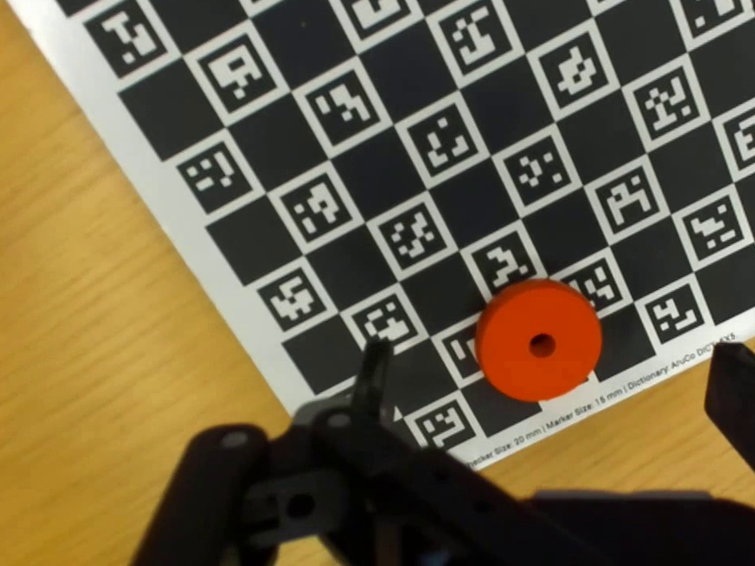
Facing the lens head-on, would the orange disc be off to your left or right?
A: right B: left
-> B: left
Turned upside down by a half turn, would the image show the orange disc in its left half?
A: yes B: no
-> A: yes
